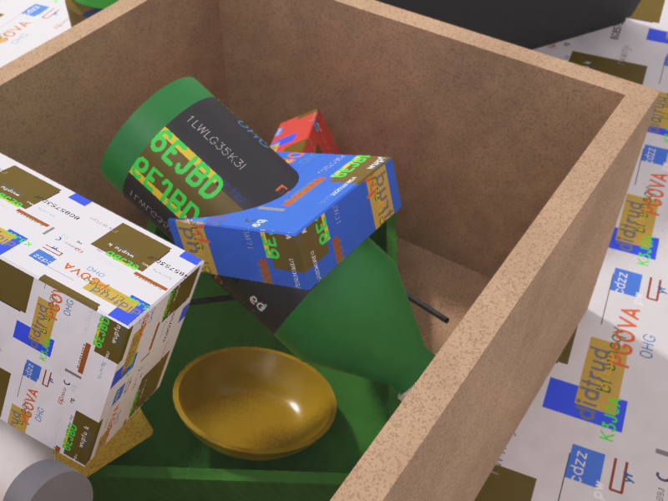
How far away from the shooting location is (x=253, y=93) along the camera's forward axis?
22.67 inches

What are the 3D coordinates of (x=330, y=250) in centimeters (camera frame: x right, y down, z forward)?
(-0.2, 0.0, 35.8)

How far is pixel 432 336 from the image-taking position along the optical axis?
0.52 m

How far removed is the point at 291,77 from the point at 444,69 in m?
0.12

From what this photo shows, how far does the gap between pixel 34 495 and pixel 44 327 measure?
0.06 metres

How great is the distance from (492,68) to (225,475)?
261 millimetres

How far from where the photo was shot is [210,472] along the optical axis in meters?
0.41

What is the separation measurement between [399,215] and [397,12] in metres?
0.15

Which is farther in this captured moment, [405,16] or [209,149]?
[405,16]

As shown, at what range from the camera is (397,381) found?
0.39 metres

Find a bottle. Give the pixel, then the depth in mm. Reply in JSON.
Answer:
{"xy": [239, 173], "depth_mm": 374}

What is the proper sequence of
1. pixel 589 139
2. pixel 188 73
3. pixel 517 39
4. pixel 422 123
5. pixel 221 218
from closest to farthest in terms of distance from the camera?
pixel 221 218
pixel 589 139
pixel 422 123
pixel 188 73
pixel 517 39

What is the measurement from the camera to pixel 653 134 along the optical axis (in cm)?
67.3

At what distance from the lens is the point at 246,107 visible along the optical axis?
0.59 metres

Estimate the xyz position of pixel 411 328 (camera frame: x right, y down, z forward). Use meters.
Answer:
(0.037, 0.037, 0.386)

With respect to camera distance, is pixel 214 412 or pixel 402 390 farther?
pixel 214 412

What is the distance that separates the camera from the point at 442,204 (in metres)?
0.53

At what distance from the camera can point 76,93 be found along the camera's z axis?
0.47 metres
